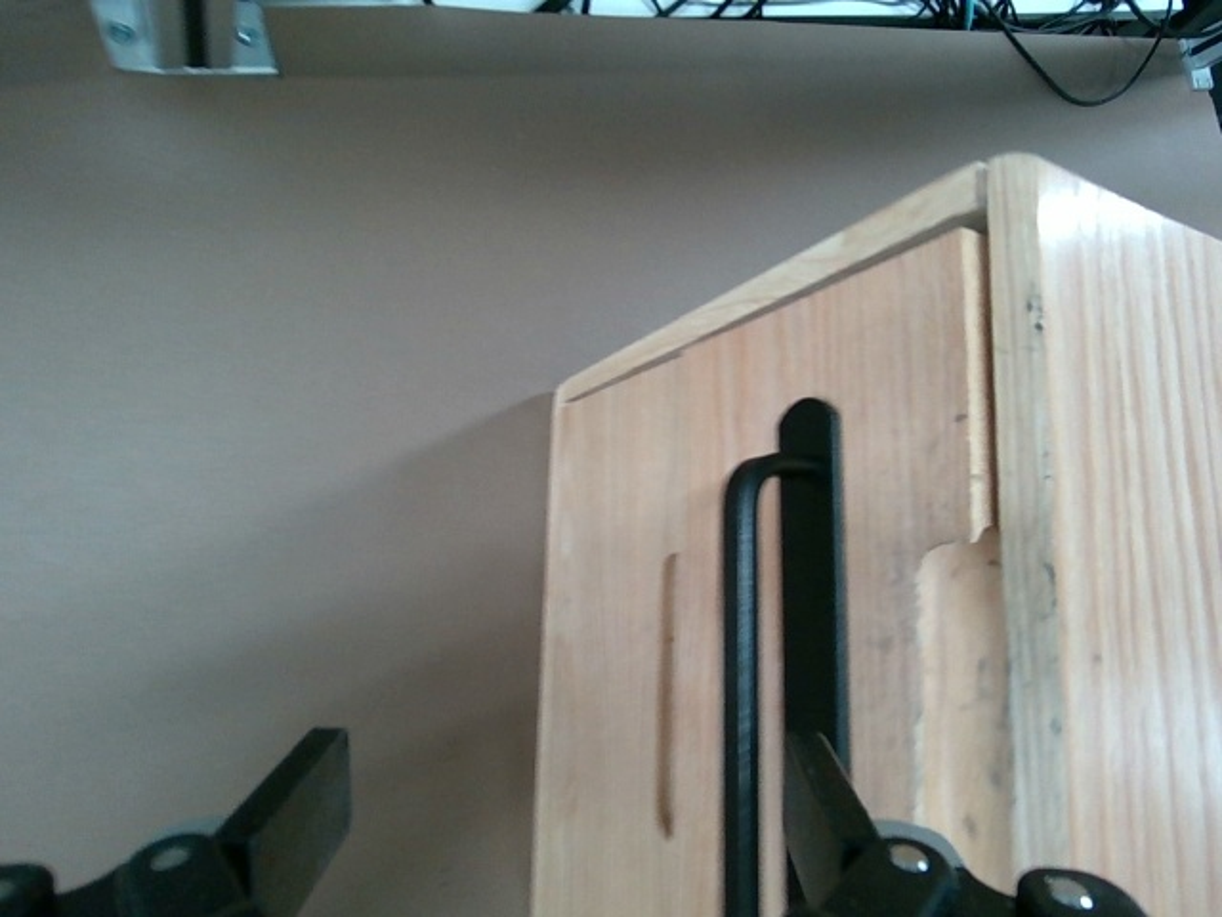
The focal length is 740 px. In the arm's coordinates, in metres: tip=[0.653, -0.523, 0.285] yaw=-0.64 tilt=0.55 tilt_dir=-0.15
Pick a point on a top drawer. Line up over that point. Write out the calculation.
Top drawer: at (841, 633)
Going straight down, the gripper lands at: (352, 603)
Offset right in the picture: about 0.096 m
Offset up in the picture: about 0.007 m (measured parallel to the ground, though from here the point appears below the landing spot)
Picture right, in the arm's axes = (cos(yaw), sin(yaw)) = (cos(-0.64), sin(-0.64)) = (0.802, -0.597)
Picture up, in the arm's axes = (-sin(yaw), cos(yaw)) = (0.597, 0.802)
Move = offset right * picture right + offset up * picture up = 0.096 * (0.802, -0.597) + 0.007 * (0.597, 0.802) = (0.081, -0.052) m
Goal = tip + move = (0.653, -0.523) + (0.081, -0.052) = (0.734, -0.575) m
Length of the move = sqrt(0.081^2 + (-0.052)^2) = 0.096 m
Already lined up (within 0.02 m)? 0.096 >= 0.02, so no
